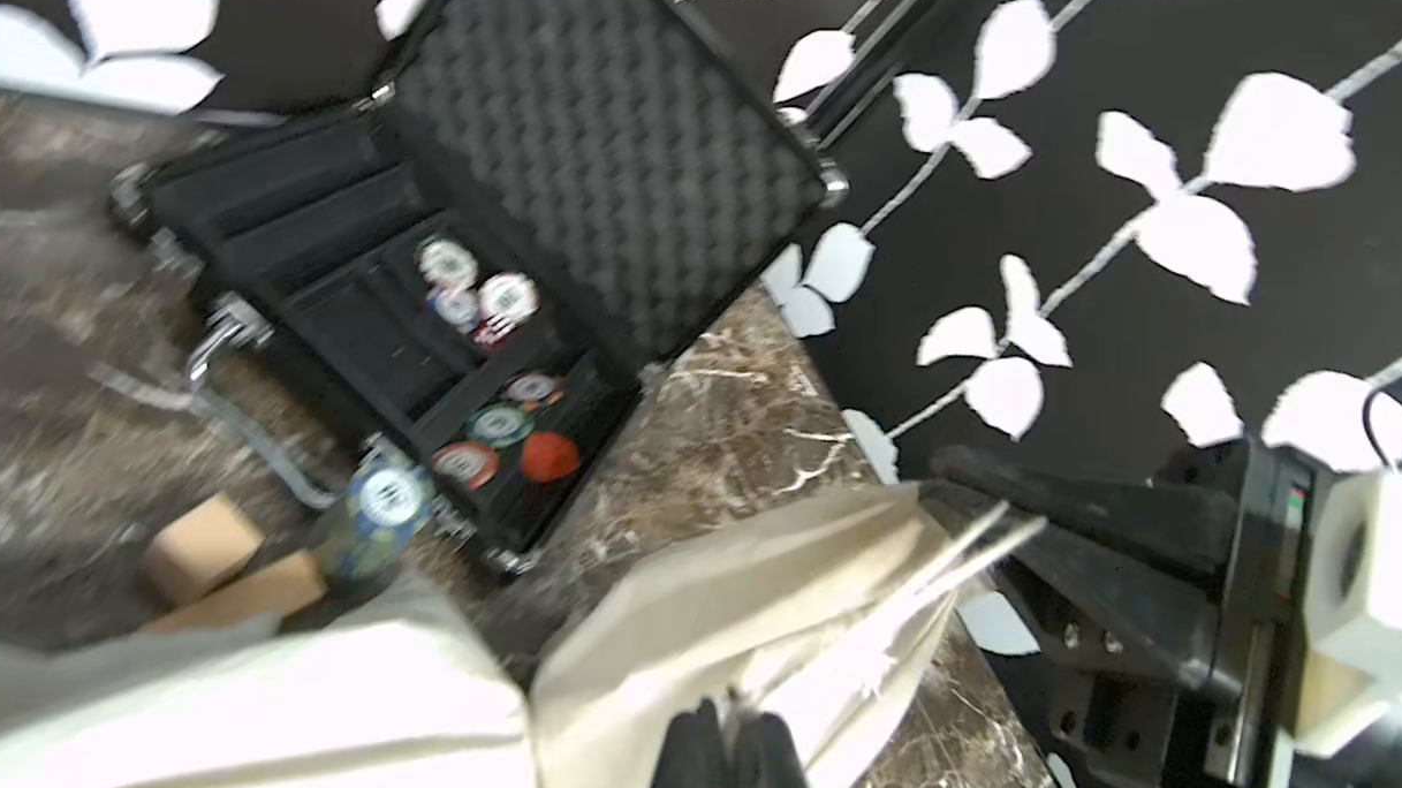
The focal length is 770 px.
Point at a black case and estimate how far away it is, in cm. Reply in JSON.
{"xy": [556, 133], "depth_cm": 57.2}
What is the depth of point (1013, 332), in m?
0.827
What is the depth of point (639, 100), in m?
0.548
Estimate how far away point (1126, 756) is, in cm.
22.9
